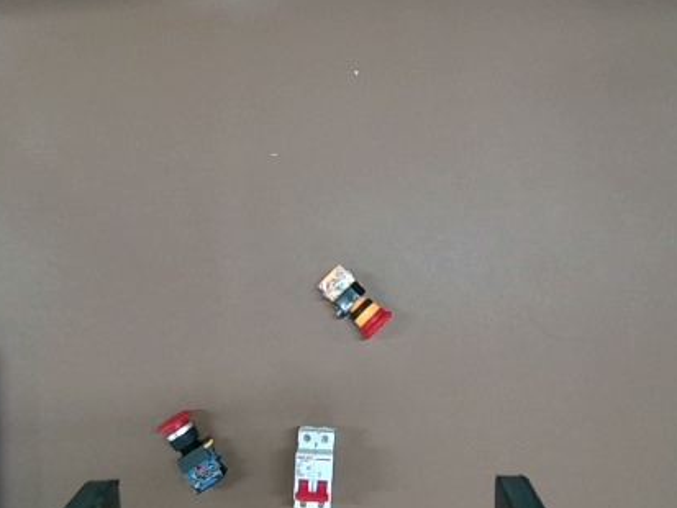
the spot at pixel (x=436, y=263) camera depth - 675 millimeters
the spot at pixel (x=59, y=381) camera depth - 669 millimeters
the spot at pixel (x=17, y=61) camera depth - 701 millimeters
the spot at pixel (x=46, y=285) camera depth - 678 millimeters
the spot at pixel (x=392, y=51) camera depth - 696 millimeters
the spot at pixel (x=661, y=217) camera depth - 676 millimeters
